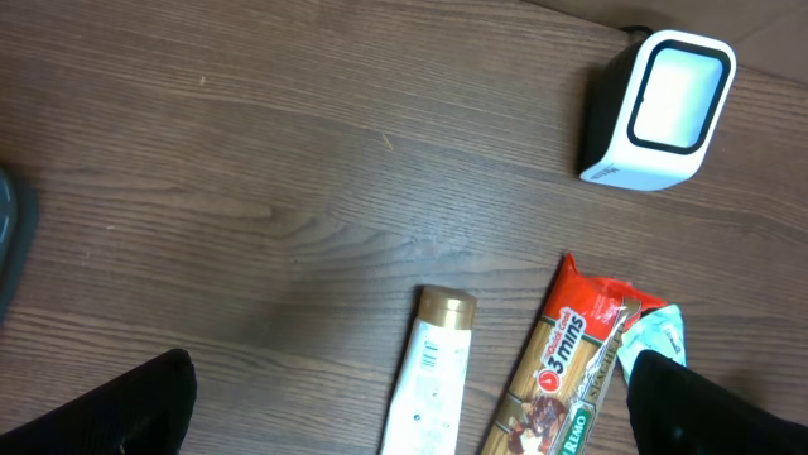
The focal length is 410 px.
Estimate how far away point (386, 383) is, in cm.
37.3
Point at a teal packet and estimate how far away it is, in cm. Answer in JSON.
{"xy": [654, 334], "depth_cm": 37.8}
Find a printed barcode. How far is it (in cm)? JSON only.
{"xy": [431, 348], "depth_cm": 34.2}
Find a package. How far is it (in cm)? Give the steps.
Position in the image: (596, 305)
Endpoints: (526, 354), (604, 392)
Apparent size = √((604 - 526)² + (392 - 354)²) = 87 px
True size ≈ 7.2 cm
Distance from the camera = focal length · true size / apparent size = 410 · 7.2 / 87 = 33.9 cm
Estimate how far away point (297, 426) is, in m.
0.361
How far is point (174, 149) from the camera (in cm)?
35.9
